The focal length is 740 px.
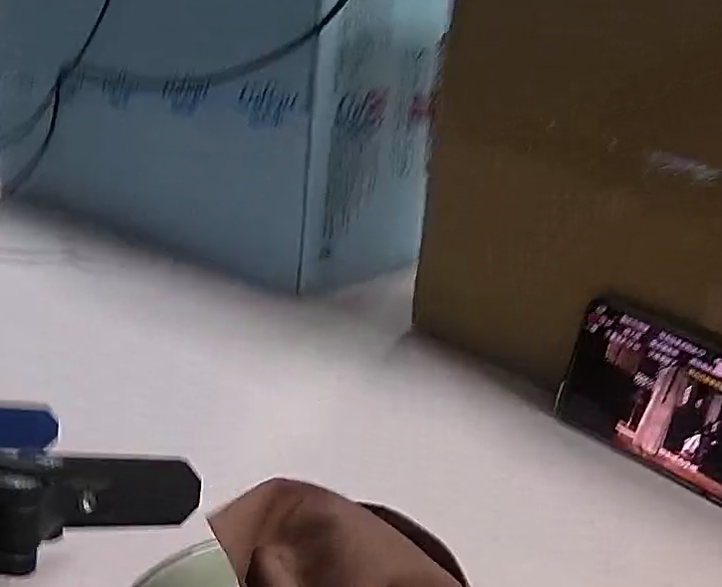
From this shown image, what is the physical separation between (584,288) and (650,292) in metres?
0.047

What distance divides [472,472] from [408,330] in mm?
184

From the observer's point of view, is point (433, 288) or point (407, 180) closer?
point (433, 288)

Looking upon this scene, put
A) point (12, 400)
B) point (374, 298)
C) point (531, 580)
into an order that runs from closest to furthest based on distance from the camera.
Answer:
1. point (531, 580)
2. point (12, 400)
3. point (374, 298)

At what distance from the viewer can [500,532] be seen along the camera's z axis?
37.3 centimetres

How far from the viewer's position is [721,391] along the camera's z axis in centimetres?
40.4

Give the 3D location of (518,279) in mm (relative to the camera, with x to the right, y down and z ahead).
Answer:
(108, -12, 507)

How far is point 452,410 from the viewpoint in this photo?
1.584ft

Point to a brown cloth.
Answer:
(308,551)

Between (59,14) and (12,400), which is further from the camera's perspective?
(59,14)

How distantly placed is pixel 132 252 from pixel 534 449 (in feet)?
1.365

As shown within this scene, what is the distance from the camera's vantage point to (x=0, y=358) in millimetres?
469

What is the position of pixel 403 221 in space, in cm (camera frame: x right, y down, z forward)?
(4.0, -6.8, 69.9)

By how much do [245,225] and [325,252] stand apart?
0.071 m

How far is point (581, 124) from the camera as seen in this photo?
44.8 centimetres

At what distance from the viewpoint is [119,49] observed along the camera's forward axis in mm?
663

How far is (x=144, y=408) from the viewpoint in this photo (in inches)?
17.38

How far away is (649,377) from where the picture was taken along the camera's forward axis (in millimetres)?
433
